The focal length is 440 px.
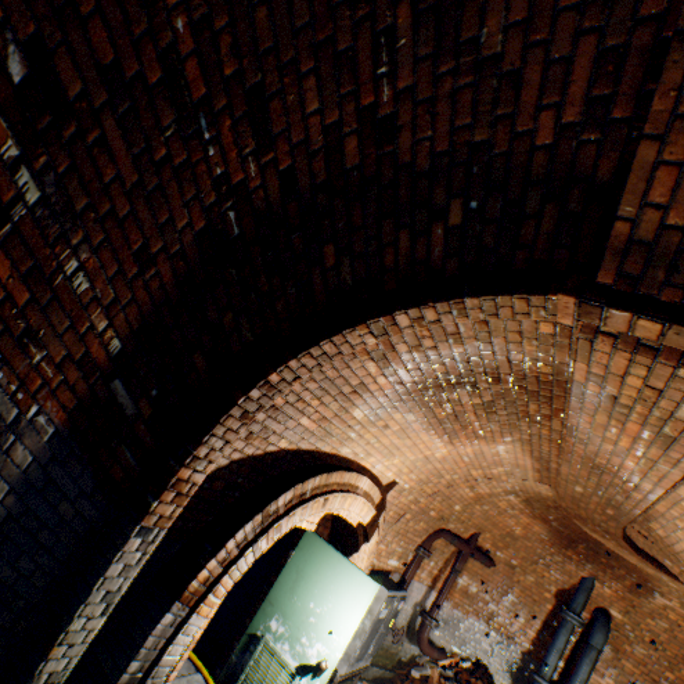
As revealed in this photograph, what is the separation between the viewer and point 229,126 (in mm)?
2104

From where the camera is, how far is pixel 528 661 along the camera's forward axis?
9341 millimetres

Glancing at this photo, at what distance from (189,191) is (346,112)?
88 cm

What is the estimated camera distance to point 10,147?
1674 mm

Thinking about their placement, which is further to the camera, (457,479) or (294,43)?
(457,479)

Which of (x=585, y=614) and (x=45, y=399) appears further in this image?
(x=585, y=614)

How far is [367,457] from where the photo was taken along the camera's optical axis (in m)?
4.98

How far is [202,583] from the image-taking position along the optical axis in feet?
11.0

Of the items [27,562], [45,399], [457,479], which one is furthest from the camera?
[457,479]

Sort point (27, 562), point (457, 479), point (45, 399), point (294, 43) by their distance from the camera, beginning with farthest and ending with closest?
point (457, 479), point (27, 562), point (45, 399), point (294, 43)

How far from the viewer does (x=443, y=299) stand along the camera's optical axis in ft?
8.71

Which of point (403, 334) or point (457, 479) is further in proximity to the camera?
point (457, 479)

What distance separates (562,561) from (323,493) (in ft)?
23.8

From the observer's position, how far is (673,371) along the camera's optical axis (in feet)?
7.79

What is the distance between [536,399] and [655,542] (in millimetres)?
3646

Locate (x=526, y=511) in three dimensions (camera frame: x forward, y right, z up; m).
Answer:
(8.41, 3.32, -3.08)

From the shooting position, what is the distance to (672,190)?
6.37 feet

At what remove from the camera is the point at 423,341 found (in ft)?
10.5

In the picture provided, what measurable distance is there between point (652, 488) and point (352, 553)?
356cm

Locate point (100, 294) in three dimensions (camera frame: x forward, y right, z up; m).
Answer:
(2.17, -1.24, 0.25)

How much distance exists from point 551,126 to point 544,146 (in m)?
0.09

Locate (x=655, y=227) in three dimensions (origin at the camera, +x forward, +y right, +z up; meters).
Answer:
(2.05, 1.35, 0.50)

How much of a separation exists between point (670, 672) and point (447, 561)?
4.33 m
